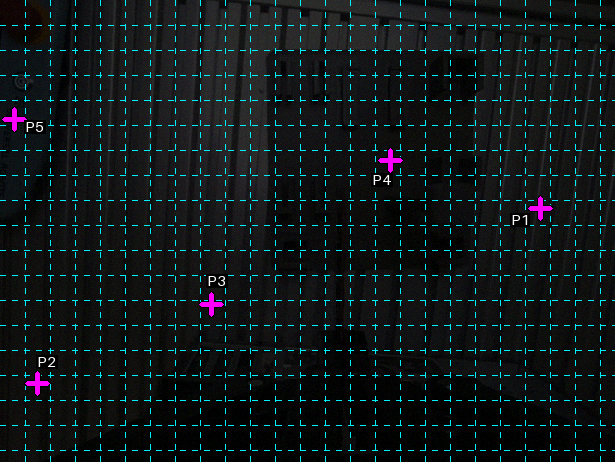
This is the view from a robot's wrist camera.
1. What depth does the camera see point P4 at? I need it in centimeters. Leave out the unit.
40.1
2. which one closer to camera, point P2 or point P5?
point P5
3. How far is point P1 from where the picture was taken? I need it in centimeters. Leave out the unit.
42.0
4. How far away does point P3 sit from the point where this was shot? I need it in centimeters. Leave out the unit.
41.2
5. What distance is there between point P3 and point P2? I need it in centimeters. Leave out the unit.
19.8
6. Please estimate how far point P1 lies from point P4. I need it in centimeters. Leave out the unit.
17.1
